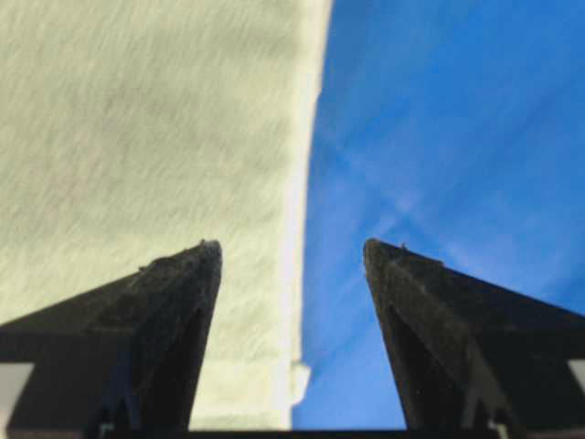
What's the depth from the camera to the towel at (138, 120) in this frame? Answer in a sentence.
The distance from the camera to the towel at (138, 120) is 0.24 m.
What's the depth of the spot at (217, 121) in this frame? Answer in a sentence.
The distance from the camera to the spot at (217, 121) is 0.25 m.
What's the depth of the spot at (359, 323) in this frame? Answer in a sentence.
The distance from the camera to the spot at (359, 323) is 0.28 m.
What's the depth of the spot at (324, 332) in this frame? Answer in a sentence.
The distance from the camera to the spot at (324, 332) is 0.28 m.
